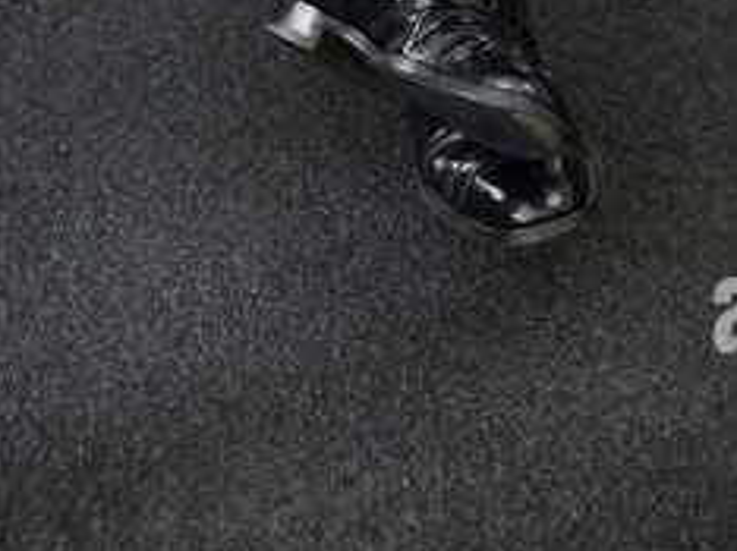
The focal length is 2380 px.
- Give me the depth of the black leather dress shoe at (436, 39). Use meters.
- 1.96 meters
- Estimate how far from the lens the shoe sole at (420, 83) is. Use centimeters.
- 192 centimeters
